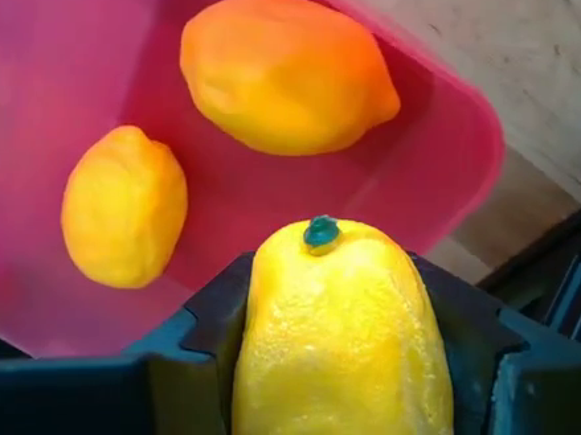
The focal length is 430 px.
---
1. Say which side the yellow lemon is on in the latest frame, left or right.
left
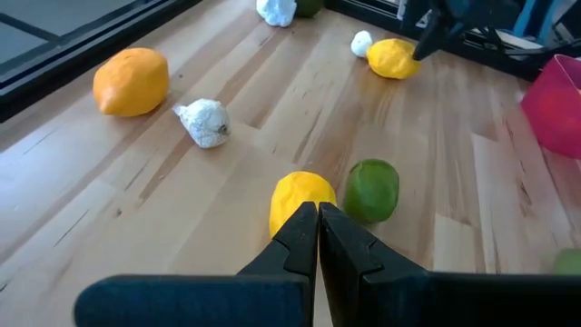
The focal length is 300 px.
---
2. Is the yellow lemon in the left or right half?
right
